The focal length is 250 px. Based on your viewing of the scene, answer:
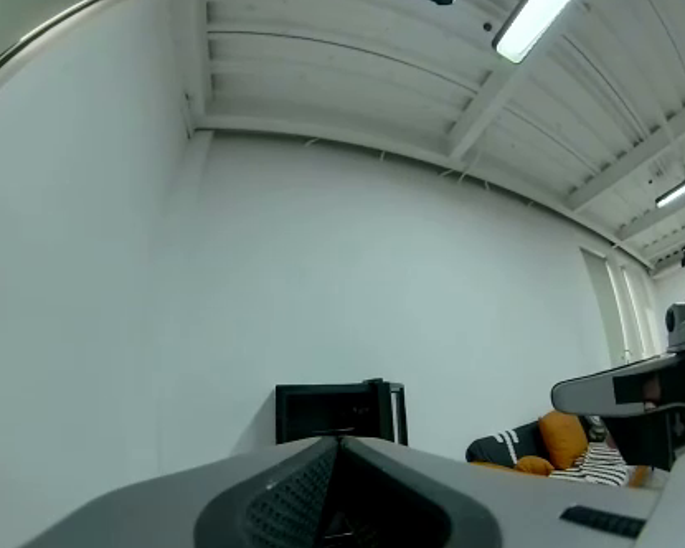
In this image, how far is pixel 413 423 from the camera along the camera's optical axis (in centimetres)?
118.9

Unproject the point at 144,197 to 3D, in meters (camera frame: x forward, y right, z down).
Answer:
(1.122, -1.041, -0.447)

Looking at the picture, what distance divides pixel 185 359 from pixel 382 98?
231.1 centimetres

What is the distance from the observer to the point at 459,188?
2191mm

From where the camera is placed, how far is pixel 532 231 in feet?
7.466

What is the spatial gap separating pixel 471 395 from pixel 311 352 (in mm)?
1045

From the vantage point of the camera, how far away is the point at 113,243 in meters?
0.849

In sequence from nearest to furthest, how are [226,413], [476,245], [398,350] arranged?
[226,413], [398,350], [476,245]

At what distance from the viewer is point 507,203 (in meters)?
2.345

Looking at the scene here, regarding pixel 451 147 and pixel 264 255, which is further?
pixel 451 147

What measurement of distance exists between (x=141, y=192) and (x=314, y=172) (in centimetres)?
114.3

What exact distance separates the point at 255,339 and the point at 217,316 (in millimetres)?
234

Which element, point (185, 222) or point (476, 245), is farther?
point (476, 245)

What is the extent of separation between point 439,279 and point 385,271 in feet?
1.337

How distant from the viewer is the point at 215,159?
164.9cm

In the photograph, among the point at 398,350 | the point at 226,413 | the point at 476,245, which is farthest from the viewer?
the point at 476,245

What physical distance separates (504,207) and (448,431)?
2.190 m

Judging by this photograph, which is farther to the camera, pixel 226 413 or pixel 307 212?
pixel 307 212

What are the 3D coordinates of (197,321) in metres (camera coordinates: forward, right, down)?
(1.145, -0.742, 0.221)

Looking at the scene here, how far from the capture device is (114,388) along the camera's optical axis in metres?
0.712

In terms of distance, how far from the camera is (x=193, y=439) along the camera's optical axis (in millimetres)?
888

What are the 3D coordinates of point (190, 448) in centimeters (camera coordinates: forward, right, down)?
(86.5, -71.4, 78.3)

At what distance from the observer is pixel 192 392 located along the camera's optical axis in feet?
3.243
